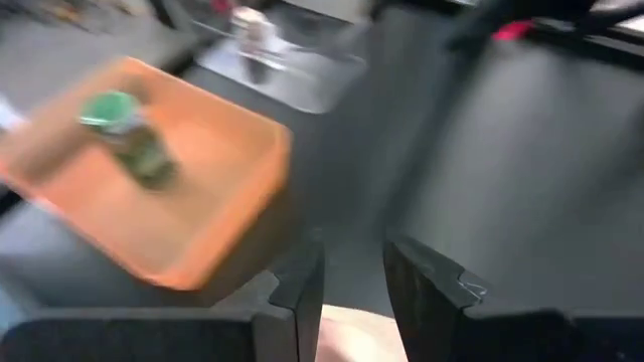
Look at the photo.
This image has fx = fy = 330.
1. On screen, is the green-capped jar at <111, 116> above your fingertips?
Yes.
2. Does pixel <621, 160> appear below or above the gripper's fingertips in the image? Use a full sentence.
Pixel <621, 160> appears above the gripper's fingertips in the image.
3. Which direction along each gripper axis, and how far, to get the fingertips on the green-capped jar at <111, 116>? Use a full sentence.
The hand-frame displacement from the fingertips to the green-capped jar at <111, 116> is 199 millimetres to the left, 14 millimetres up and 191 millimetres forward.
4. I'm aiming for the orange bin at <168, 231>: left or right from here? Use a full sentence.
With respect to the fingers, the orange bin at <168, 231> is located on the left.
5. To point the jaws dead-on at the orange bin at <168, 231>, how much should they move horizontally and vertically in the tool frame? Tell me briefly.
Shift 175 millimetres to the left and 108 millimetres down.
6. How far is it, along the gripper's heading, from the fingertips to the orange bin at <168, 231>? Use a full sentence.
The approach depth from the fingertips to the orange bin at <168, 231> is about 206 millimetres.
